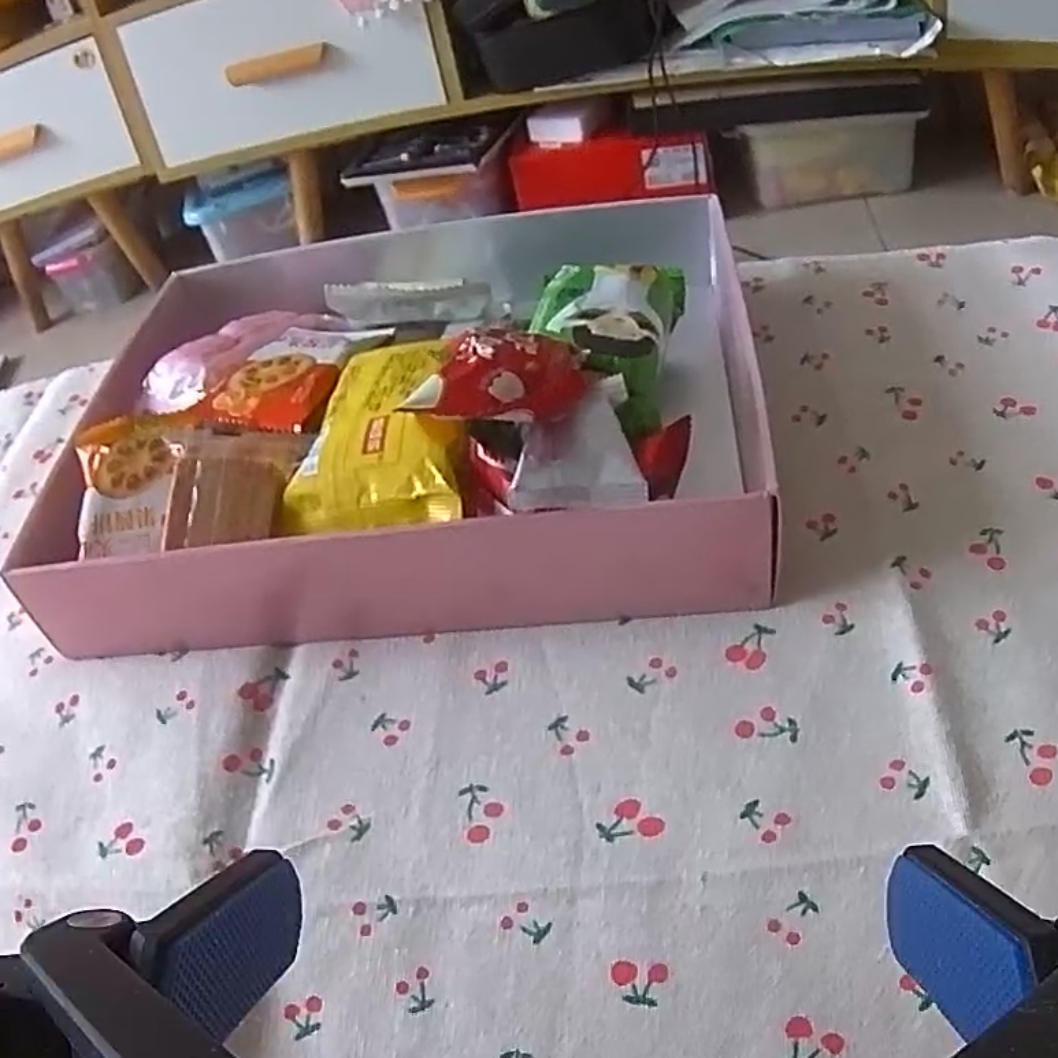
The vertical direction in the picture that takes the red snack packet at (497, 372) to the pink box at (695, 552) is down.
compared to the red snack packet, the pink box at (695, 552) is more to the right in this shot.
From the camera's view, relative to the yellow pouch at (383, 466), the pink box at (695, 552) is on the right.
